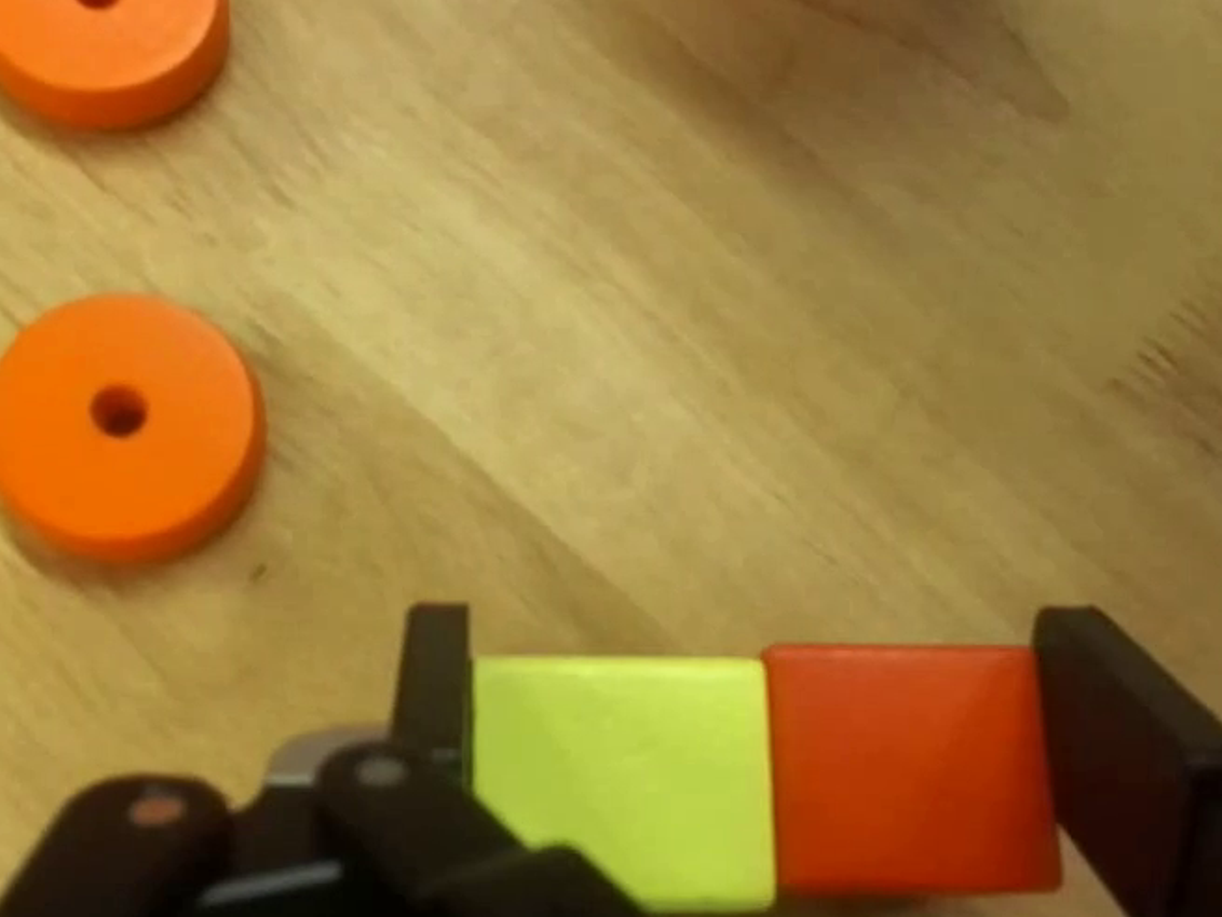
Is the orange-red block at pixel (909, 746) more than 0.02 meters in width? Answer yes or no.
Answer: yes
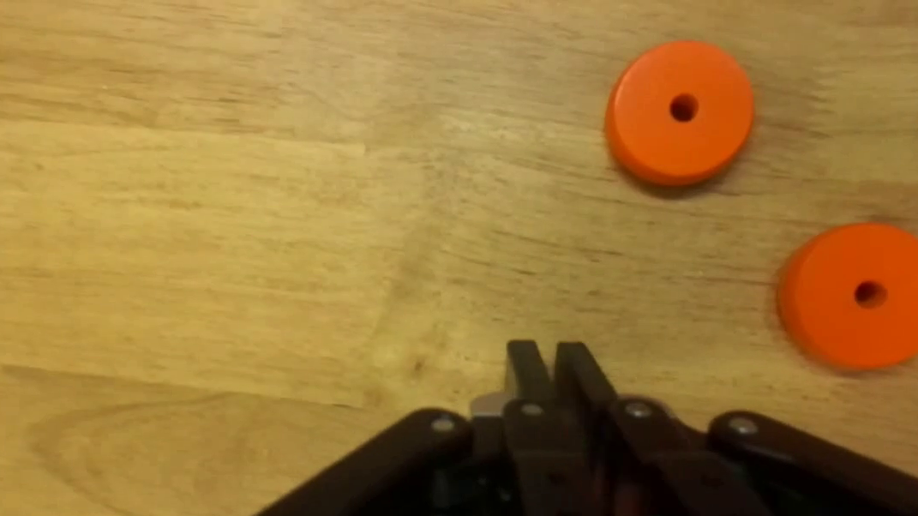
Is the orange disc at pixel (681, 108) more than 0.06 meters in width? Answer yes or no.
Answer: no
